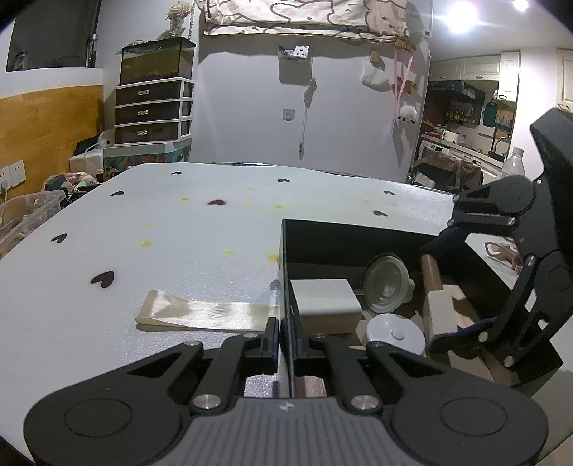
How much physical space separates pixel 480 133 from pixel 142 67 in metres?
3.242

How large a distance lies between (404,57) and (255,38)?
2.341 ft

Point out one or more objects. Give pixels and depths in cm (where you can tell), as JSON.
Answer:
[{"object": "brown wooden handle", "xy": [435, 287], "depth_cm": 20.2}, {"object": "black open box", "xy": [358, 233], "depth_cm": 23.6}, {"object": "water bottle", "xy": [514, 167]}, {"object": "plastic bin", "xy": [25, 212]}, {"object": "white plug adapter", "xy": [324, 301], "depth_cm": 20.1}, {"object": "round white lid", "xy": [394, 332], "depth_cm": 19.4}]

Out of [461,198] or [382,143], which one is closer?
[461,198]

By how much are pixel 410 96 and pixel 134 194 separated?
127.8cm

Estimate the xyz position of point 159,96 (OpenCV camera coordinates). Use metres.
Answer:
(-0.528, -0.688, 0.868)

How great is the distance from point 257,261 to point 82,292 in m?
0.195

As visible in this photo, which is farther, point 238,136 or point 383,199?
point 238,136

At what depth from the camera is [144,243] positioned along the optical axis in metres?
0.300

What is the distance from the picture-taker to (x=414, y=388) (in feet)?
0.198

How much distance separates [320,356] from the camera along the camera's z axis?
3.60 inches

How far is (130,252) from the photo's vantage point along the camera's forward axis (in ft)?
0.922

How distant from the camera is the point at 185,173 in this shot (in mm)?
563

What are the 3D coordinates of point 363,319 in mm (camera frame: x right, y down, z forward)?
(69, 51, 228)

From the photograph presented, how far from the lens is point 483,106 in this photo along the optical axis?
6.716ft

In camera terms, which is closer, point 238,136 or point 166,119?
point 166,119

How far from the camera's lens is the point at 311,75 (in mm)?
1017

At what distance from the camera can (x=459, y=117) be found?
250.5 cm
